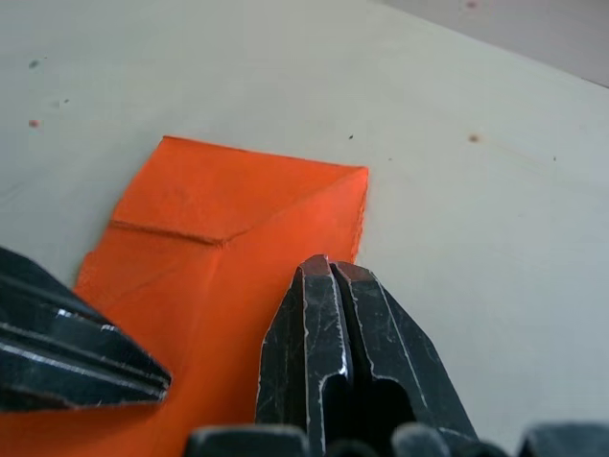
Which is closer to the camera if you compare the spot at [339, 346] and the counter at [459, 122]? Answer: the spot at [339, 346]
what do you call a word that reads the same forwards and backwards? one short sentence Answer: it's called a palindrome.
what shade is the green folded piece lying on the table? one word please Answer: orange
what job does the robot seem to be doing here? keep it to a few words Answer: folding or handling some paper
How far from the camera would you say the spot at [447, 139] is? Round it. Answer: approx. 14 cm
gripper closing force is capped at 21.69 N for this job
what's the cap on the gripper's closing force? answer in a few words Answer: 21.69 N
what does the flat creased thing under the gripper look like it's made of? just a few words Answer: paper or thin card
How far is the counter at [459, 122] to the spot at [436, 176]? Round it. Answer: approx. 3 cm
